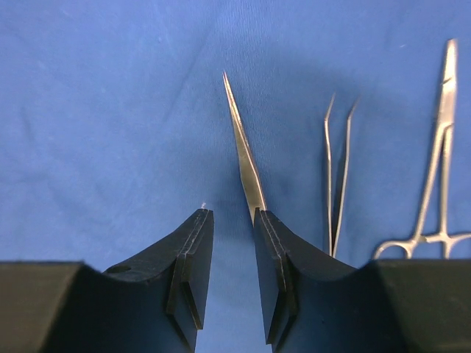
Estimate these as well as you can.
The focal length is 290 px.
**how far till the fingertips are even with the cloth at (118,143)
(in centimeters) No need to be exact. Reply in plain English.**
The along-axis distance from the fingertips to the cloth at (118,143) works out to 3 cm.

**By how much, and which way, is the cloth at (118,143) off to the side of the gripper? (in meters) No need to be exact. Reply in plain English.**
The left/right gap between the gripper fingers and the cloth at (118,143) measures 0.06 m left.

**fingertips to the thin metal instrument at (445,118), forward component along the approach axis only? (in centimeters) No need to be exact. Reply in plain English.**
The along-axis distance from the fingertips to the thin metal instrument at (445,118) works out to 4 cm.

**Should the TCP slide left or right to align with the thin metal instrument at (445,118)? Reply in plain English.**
To reach the thin metal instrument at (445,118), the hand has to go right.

